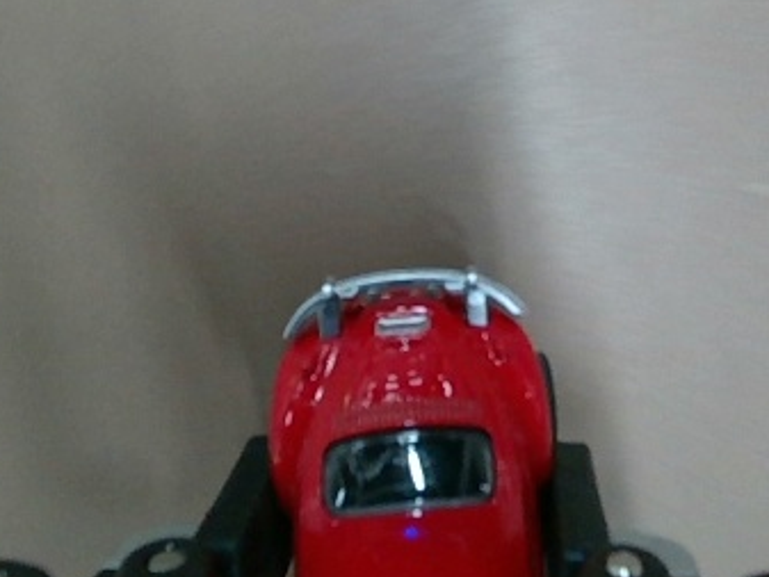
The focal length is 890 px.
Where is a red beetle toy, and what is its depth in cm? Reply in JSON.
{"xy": [409, 502], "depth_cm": 12.9}
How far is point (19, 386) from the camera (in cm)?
17.7
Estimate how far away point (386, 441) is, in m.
0.131
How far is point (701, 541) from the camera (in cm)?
19.0
